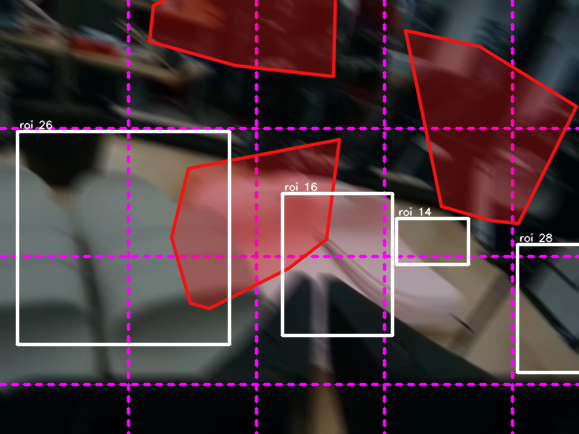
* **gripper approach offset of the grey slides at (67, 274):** 0.08 meters.
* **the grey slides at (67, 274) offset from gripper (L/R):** Left: 0.11 meters.
